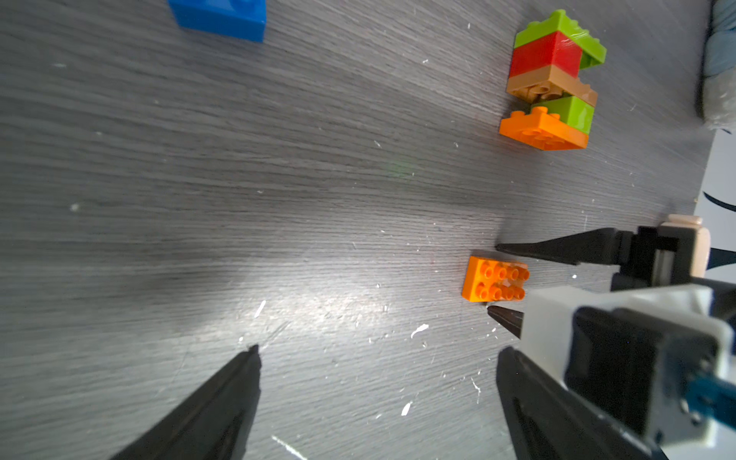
[request] If the small square blue lego brick near 236,18 stays put, which way does the lime green oblong brick near 561,23 go to reach it, right or left?
[reply] Left
[request] Determine if the small square blue lego brick near 236,18 sits right or left of the orange brick near 538,128 in the picture.
[reply] Left
[request] If the lime green oblong brick near 561,23 were pushed to the small square blue lego brick near 236,18, would it move closer to the viewer or farther from the viewer?
[reply] Closer
[request] Down or up in the picture: which way must the orange brick near 538,128 go to end up at the lime green oblong brick near 561,23?
[reply] Up
[request] Which vertical direction in the image is the small square blue lego brick near 236,18 from the orange brick near 538,128? Answer up or down.
[reply] Up
[request] When the orange brick near 538,128 is the comparison point, does the small square blue lego brick near 236,18 sit closer to the camera or farther from it?
[reply] Closer
